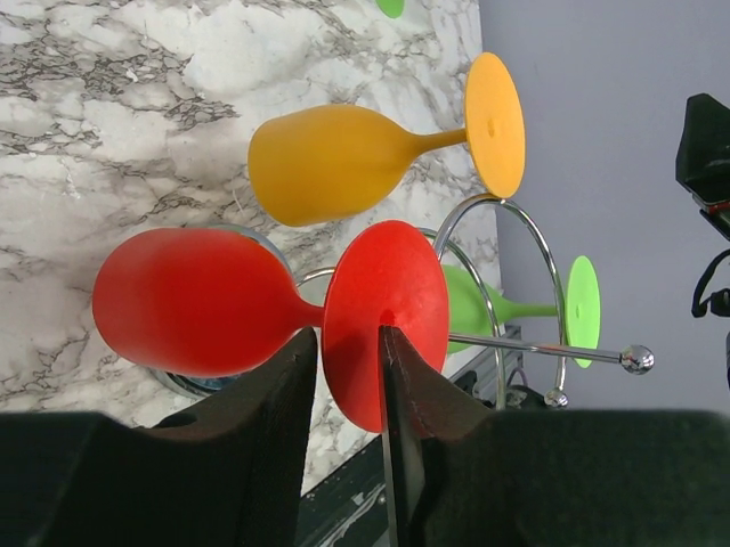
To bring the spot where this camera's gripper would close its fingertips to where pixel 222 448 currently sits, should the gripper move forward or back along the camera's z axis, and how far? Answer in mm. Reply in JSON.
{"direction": "back", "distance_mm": 97}

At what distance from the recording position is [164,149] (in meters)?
0.338

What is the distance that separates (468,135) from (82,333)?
27.3cm

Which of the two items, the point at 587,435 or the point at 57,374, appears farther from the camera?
the point at 57,374

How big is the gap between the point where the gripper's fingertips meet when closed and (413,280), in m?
0.036

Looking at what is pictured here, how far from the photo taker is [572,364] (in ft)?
2.811

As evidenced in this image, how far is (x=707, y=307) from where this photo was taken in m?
0.430

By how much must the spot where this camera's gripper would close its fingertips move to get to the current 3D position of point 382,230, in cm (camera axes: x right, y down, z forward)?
(1.2, -3.5, 0.3)

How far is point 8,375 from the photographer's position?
0.264 metres

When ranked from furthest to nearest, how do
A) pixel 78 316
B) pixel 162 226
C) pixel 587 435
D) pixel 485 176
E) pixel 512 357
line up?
pixel 512 357 > pixel 162 226 > pixel 78 316 > pixel 485 176 > pixel 587 435

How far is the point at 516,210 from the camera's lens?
254 millimetres

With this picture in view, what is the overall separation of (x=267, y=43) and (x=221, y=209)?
16.7 cm

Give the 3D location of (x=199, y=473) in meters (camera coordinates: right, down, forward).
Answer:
(-0.018, 0.021, 0.048)

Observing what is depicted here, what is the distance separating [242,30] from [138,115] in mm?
134

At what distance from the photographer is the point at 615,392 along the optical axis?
0.820 metres

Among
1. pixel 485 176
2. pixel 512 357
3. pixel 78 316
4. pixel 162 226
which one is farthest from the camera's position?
pixel 512 357

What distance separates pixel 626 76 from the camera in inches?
27.73

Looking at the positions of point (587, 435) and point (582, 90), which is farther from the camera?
point (582, 90)

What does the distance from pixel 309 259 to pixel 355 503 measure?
0.960ft

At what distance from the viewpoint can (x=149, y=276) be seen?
0.207 metres

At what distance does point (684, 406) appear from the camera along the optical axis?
75.6 cm

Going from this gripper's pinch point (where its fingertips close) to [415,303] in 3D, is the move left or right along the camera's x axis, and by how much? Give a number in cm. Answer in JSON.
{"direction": "right", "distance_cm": 2.5}

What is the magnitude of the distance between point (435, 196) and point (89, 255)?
47.2 cm

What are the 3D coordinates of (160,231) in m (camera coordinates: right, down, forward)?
(-0.113, -0.026, 0.241)

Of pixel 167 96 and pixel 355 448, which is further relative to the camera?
pixel 355 448

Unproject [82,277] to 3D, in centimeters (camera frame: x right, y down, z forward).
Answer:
(-19.0, -0.1, 29.4)

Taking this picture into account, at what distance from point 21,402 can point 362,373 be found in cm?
24.7
